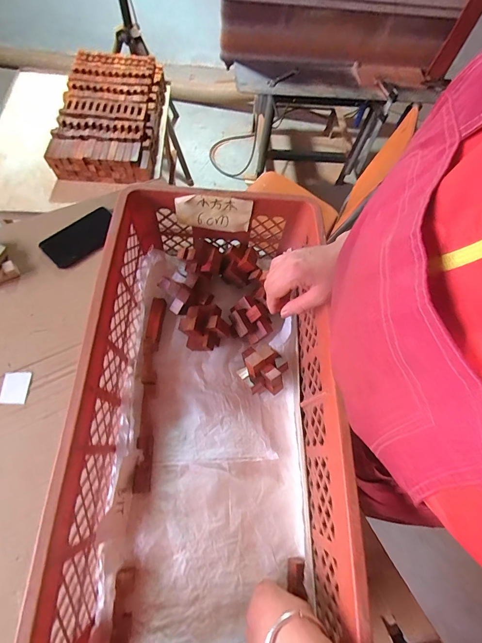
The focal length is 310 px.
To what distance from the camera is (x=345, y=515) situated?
1.144 feet

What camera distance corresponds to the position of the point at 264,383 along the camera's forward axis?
505 mm

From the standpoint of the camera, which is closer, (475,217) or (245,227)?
(475,217)

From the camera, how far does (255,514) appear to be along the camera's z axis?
1.527 ft

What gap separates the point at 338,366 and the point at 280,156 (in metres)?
1.762

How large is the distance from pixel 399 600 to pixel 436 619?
0.922 meters

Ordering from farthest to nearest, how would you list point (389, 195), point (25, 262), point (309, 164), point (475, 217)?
point (309, 164) → point (25, 262) → point (389, 195) → point (475, 217)

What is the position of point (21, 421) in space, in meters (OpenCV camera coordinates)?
(-0.369, 0.168, 0.516)

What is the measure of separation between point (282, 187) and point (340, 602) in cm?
125.5

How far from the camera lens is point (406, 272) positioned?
202mm

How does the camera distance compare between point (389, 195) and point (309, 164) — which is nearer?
point (389, 195)

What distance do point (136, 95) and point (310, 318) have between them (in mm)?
1072

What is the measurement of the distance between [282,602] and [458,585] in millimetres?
1171

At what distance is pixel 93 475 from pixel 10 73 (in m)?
2.477

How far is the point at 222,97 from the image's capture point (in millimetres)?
2161

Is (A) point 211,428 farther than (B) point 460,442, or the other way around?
(A) point 211,428

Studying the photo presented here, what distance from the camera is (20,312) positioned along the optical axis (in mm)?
578

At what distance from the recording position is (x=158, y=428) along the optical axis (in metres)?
0.501

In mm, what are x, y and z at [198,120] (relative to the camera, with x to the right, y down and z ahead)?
(-290, -1355, 2075)

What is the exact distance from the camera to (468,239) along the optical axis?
19.2 cm

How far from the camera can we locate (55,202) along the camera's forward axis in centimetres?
94.7

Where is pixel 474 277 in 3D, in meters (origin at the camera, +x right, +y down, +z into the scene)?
(0.140, -0.027, 0.184)

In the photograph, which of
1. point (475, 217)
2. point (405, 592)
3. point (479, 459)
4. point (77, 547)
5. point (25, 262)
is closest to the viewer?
point (479, 459)
